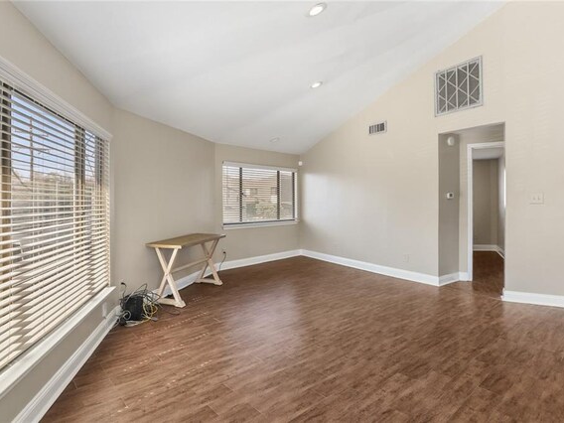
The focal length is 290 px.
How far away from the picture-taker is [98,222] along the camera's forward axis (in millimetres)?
2733

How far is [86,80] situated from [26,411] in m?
2.43

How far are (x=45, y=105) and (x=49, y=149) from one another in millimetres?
287

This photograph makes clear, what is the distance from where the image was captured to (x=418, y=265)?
15.0 feet

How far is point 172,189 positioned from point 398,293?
3.45 metres

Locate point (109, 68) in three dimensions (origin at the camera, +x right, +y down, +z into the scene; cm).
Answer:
(-146, -121, 235)

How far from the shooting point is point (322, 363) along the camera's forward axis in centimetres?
228

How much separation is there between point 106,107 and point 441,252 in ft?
15.5

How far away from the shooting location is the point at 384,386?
2016 millimetres

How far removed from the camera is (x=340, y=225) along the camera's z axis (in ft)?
18.9

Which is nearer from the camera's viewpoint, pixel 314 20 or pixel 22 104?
pixel 22 104

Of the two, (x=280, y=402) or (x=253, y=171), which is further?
(x=253, y=171)

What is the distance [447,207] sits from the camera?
445cm

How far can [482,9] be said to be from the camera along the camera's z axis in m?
3.65

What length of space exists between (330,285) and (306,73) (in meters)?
2.99

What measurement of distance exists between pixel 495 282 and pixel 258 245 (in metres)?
3.96

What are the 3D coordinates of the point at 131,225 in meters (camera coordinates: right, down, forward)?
(-1.77, 0.17, 3.29)

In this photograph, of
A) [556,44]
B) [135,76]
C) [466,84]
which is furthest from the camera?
[466,84]

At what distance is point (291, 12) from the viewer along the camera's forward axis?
251 centimetres

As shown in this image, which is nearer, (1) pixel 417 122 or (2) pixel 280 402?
(2) pixel 280 402

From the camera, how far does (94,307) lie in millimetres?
2385

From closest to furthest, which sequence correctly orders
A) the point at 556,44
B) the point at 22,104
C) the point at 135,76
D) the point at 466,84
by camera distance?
the point at 22,104
the point at 135,76
the point at 556,44
the point at 466,84

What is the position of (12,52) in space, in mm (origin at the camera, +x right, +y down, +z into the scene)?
(-1480, -874, 1502)
